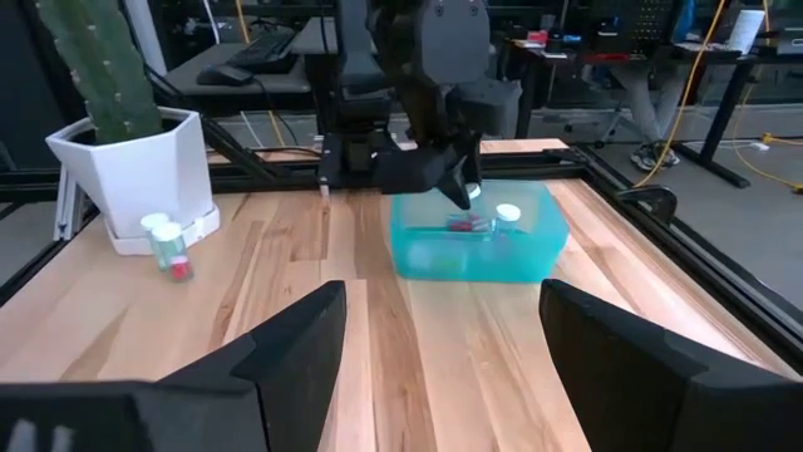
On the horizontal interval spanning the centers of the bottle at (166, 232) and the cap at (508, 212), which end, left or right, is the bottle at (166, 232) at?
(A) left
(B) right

A

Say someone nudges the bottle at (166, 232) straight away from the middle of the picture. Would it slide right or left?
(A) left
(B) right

A

